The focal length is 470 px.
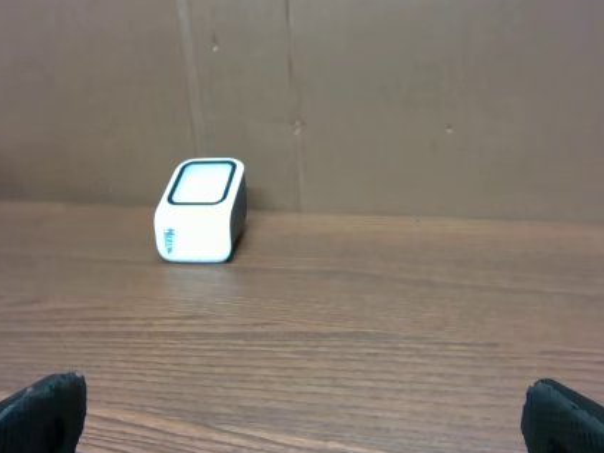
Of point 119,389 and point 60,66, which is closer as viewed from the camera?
point 119,389

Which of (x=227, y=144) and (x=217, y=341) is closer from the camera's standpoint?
(x=217, y=341)

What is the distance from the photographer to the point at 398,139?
0.588 m

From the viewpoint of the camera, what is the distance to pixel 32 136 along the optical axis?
0.721 meters

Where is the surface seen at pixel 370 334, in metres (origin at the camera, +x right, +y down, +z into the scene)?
(0.060, 0.094, 0.404)

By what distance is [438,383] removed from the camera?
0.346 meters

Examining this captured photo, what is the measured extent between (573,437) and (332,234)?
1.683ft

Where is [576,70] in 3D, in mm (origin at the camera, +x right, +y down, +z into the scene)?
(302, -171, 509)

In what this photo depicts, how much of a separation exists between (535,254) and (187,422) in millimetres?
404

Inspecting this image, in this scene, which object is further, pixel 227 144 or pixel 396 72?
pixel 227 144

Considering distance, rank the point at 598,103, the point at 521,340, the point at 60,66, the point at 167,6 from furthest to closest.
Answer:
the point at 60,66 > the point at 167,6 > the point at 598,103 > the point at 521,340

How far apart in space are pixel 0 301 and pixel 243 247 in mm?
264

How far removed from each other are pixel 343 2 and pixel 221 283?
1.142 feet

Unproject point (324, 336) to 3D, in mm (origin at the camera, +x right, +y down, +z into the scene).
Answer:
(20, 96, 405)

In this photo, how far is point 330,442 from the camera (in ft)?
0.999

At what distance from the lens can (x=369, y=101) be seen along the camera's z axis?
577mm

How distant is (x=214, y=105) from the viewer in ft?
2.055

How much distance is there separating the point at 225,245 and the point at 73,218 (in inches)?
12.05

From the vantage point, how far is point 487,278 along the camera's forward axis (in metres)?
0.474

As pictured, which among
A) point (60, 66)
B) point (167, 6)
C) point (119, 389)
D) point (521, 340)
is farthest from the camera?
point (60, 66)

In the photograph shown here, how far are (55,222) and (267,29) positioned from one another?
1.345ft

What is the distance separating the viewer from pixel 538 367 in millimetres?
355

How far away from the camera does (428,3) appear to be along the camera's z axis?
51.6 centimetres
